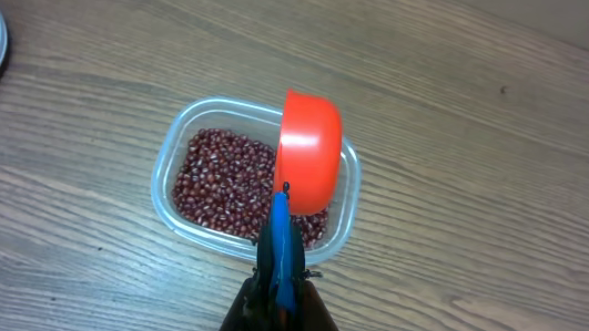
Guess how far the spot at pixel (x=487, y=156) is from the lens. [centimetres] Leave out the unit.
41.6
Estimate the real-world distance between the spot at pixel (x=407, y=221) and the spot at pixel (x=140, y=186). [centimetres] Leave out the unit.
26.6
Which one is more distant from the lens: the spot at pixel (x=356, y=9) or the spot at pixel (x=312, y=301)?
spot at pixel (x=356, y=9)
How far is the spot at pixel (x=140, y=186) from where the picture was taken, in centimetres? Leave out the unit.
33.2
